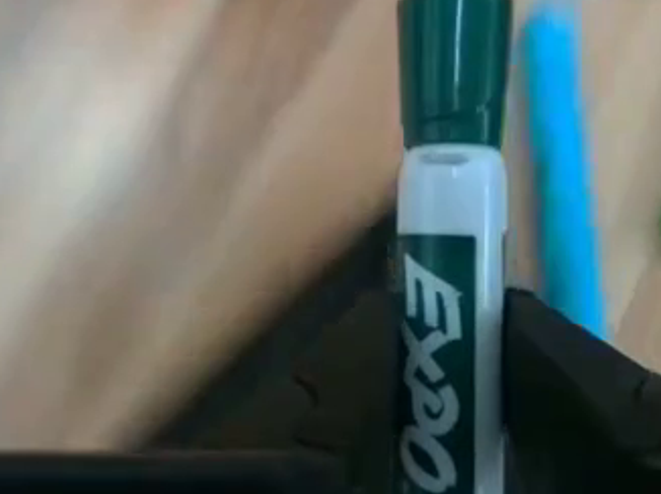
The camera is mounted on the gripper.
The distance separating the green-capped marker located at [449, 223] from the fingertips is 2.4 cm.
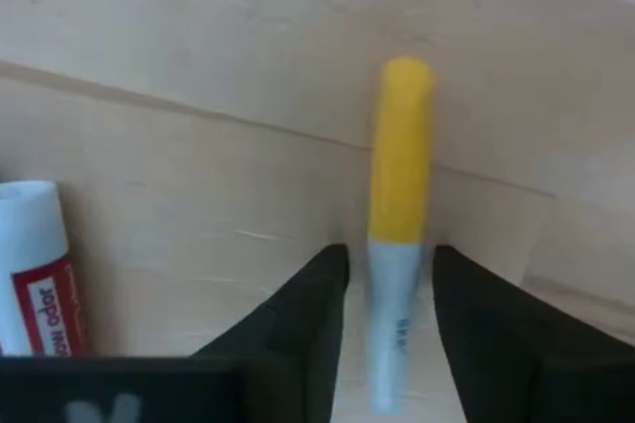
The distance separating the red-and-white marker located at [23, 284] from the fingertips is 7.8 cm.
